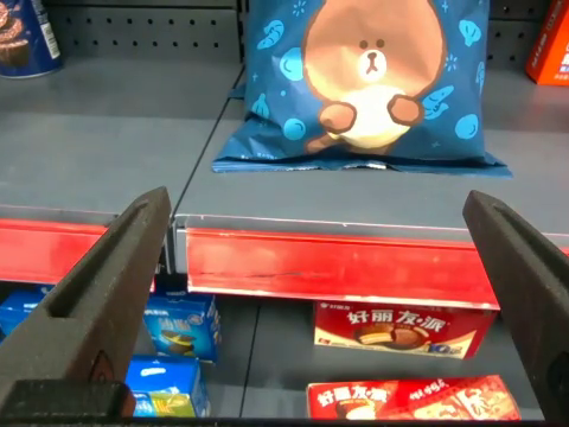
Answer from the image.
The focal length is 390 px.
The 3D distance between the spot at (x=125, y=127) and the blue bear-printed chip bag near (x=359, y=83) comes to 22cm.
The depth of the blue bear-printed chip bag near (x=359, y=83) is 24cm.
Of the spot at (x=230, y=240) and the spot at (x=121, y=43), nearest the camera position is the spot at (x=230, y=240).
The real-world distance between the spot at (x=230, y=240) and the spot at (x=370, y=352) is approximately 44cm.
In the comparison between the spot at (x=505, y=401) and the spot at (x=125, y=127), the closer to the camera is the spot at (x=125, y=127).
